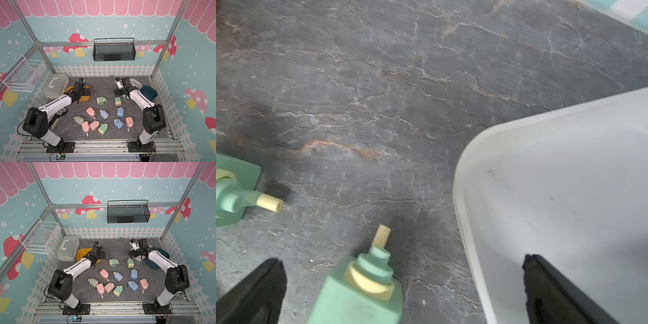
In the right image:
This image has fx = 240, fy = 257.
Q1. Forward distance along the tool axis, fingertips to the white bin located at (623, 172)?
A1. Roughly 14.5 cm.

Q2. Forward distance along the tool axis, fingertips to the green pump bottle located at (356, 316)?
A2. Roughly 2.5 cm.

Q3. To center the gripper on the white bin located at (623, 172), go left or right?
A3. Right.

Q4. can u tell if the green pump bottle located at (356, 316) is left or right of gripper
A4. Left.

